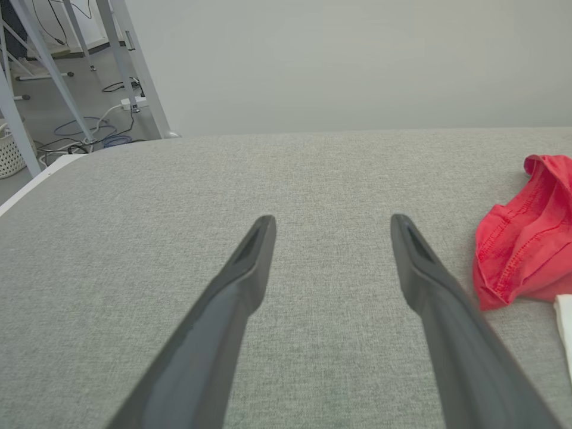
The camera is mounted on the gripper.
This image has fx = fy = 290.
the camera and the point at (89,213) more than 510 millimetres apart? Write 1 for yes and 0 for no. 0
the camera and the point at (191,111) more than 2000 millimetres apart? Write 1 for yes and 0 for no. 0
the camera and the point at (154,220) more than 200 millimetres apart? Write 1 for yes and 0 for no. 1
the camera and the point at (562,286) more than 70 millimetres apart? Write 1 for yes and 0 for no. 1
the camera and the point at (164,171) more than 240 millimetres apart? Write 1 for yes and 0 for no. 1
the camera and the point at (502,151) more than 160 millimetres apart? Write 1 for yes and 0 for no. 1
